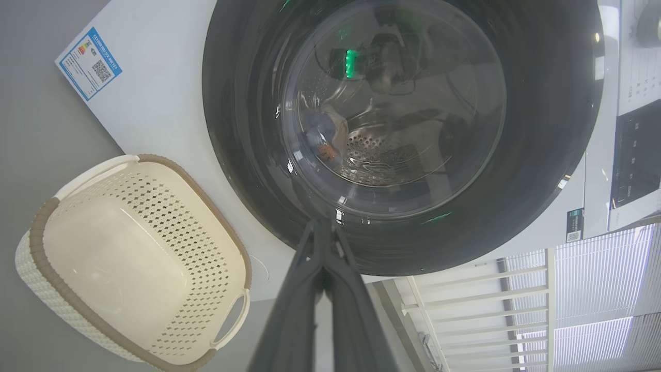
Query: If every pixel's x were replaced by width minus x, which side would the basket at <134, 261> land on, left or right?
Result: right
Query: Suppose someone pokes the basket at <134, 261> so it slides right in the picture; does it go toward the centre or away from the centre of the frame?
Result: toward the centre
